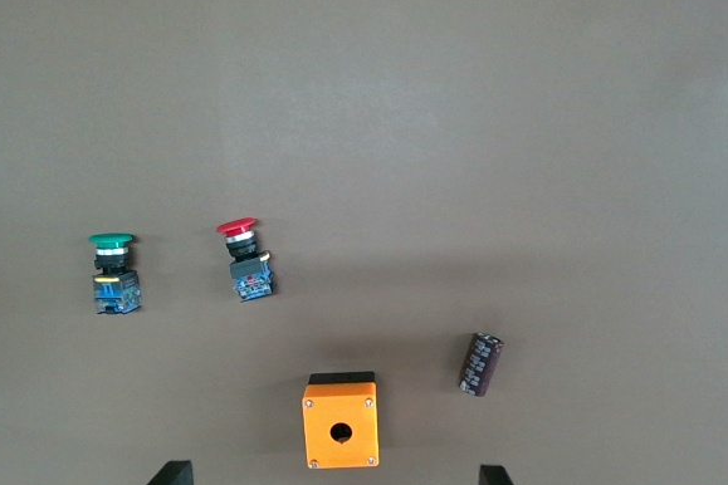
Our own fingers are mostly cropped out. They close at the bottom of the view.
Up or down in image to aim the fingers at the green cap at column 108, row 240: up
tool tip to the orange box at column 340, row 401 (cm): 31.6
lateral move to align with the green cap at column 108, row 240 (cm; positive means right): -23.8
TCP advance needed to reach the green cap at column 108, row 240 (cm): 31.1
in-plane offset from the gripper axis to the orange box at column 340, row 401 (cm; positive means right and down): (-1.8, 7.6)
